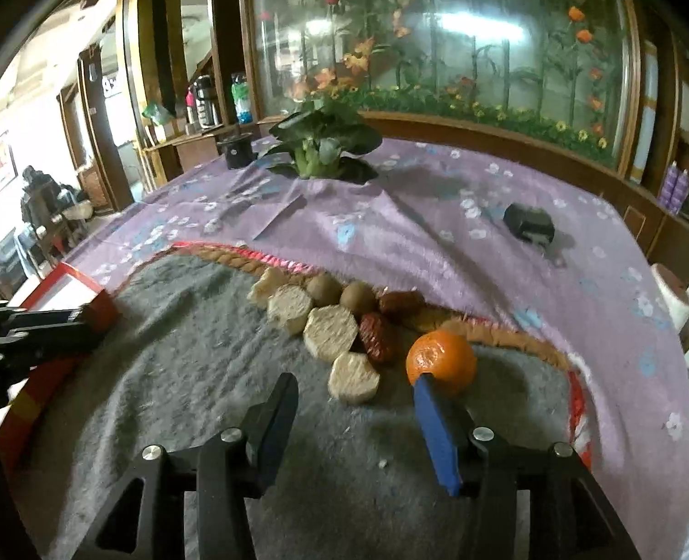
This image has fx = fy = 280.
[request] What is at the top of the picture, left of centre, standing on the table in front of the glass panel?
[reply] A leafy green plant
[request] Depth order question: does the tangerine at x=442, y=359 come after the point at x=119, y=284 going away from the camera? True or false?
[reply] false
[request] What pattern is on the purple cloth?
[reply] It has a pattern of small white and blue flowers.
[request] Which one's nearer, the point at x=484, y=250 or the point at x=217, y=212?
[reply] the point at x=484, y=250
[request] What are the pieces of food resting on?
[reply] They are resting on a grey, fuzzy mat with a colourful edge.
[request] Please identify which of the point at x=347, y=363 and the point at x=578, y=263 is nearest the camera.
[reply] the point at x=347, y=363
